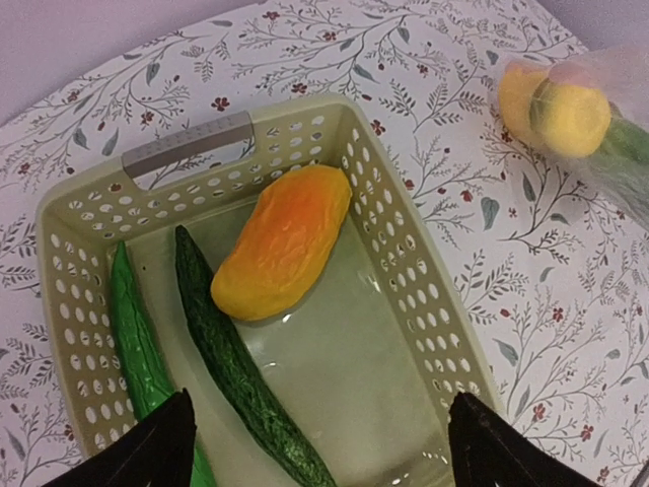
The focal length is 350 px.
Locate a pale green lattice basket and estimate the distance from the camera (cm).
(406,264), 19.9 centimetres

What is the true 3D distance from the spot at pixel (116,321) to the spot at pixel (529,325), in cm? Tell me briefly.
approx 31.7 centimetres

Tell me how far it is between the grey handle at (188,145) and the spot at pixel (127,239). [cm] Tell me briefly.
Just about 10.3 centimetres.

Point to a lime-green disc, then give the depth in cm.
I'd need a view that shows the lime-green disc, and this one doesn't.

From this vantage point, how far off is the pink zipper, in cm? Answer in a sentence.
I don't see the pink zipper anywhere in the frame.

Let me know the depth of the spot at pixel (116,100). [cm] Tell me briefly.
Roughly 28.3 centimetres from the viewpoint.

